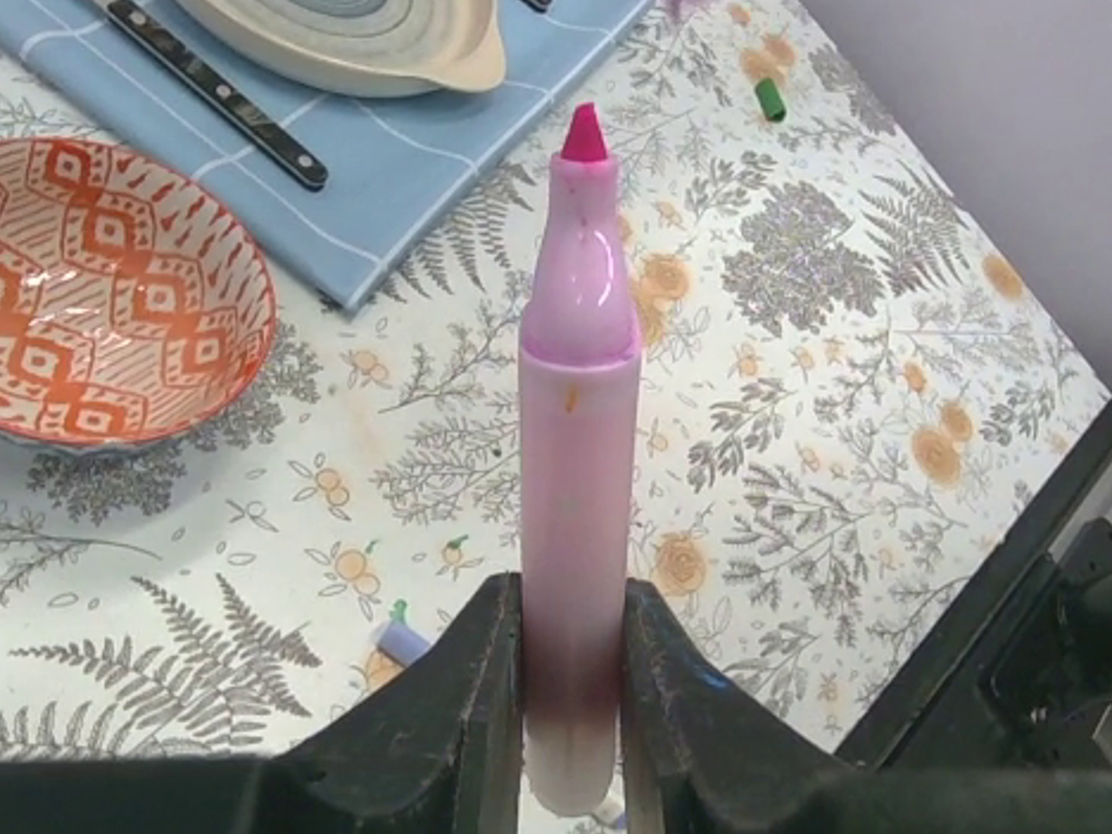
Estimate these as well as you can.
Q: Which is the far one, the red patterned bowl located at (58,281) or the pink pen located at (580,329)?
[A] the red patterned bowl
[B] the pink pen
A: A
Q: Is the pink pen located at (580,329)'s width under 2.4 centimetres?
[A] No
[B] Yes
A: B
